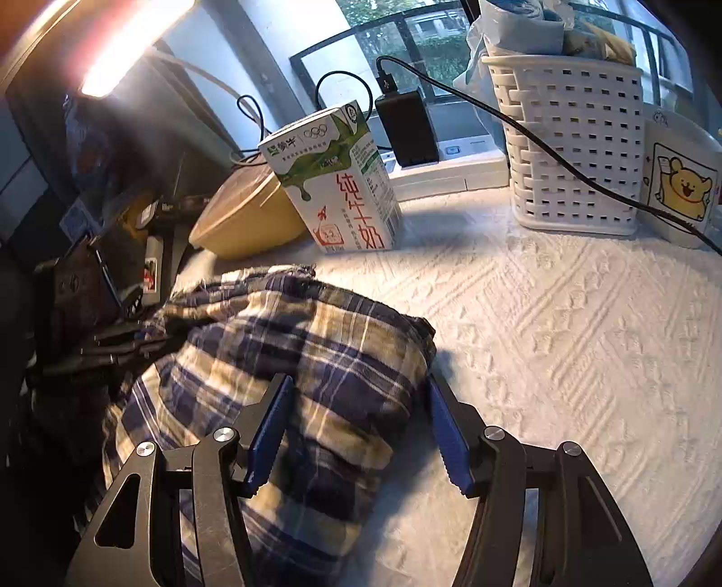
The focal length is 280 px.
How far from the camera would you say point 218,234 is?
23.4cm

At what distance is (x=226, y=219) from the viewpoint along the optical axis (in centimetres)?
21.1

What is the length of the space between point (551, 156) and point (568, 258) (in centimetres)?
6.1

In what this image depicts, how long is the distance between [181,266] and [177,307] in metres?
0.22

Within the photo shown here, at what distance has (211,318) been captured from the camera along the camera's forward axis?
0.16 meters

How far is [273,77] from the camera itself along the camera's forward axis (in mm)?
1276

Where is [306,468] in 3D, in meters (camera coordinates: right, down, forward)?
(-0.020, 0.061, 0.093)

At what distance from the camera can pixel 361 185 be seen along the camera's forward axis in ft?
0.53

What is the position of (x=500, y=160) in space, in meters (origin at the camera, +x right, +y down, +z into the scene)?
(0.117, -0.123, 0.182)

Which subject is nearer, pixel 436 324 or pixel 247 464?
pixel 247 464

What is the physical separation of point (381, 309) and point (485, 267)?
80 mm

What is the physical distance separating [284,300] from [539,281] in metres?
0.14

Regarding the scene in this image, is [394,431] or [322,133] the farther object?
[322,133]

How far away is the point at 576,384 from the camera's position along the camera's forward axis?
3.63 inches

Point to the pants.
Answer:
(289, 361)

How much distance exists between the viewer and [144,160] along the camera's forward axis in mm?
301

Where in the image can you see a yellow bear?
[682,185]

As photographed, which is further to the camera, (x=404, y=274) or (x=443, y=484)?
(x=404, y=274)

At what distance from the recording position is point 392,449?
0.374ft
